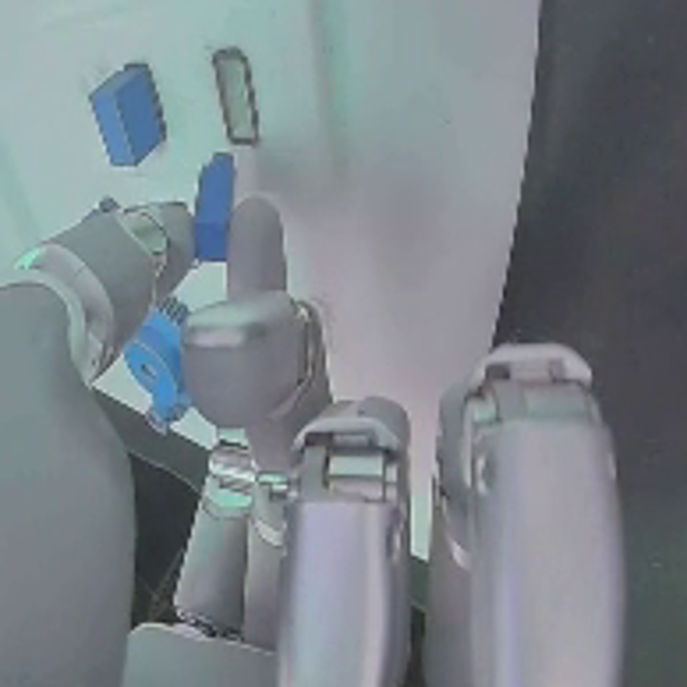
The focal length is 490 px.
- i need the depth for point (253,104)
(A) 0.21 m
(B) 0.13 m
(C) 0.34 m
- (B) 0.13 m
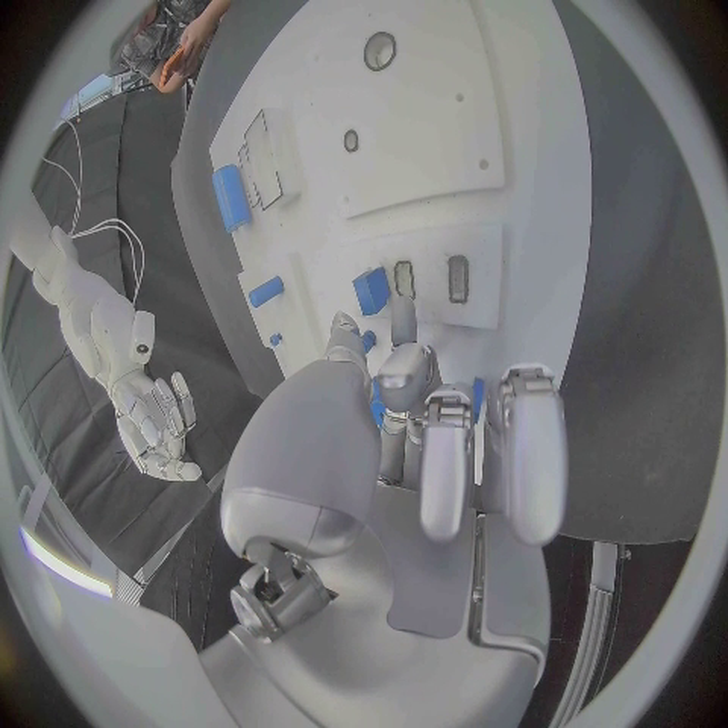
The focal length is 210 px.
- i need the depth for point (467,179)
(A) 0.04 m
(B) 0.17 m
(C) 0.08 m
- (C) 0.08 m
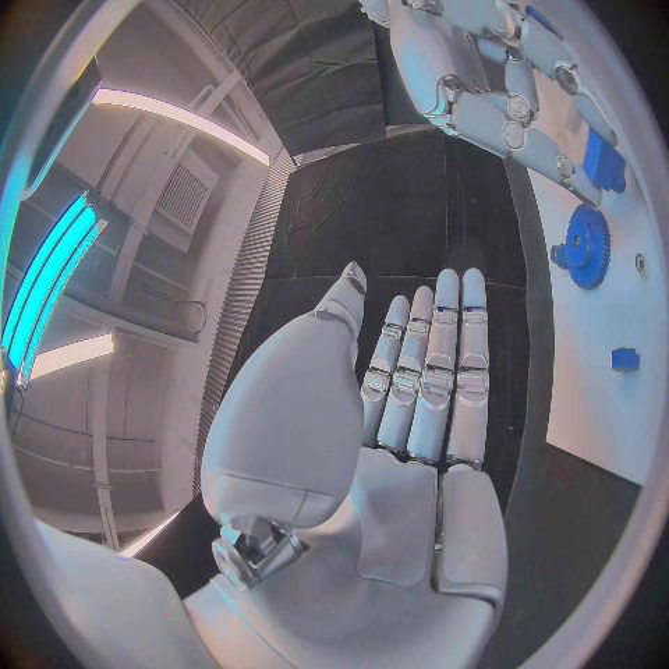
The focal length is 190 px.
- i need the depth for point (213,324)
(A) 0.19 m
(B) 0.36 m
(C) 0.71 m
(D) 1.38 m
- (D) 1.38 m
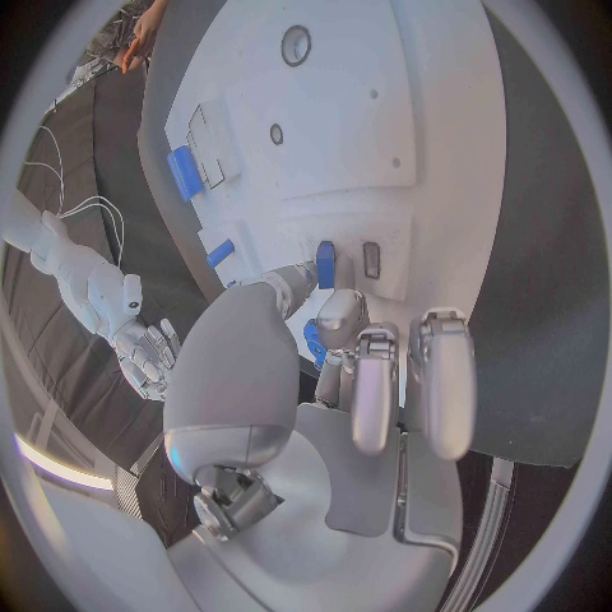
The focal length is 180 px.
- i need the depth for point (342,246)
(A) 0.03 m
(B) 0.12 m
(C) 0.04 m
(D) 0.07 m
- (B) 0.12 m
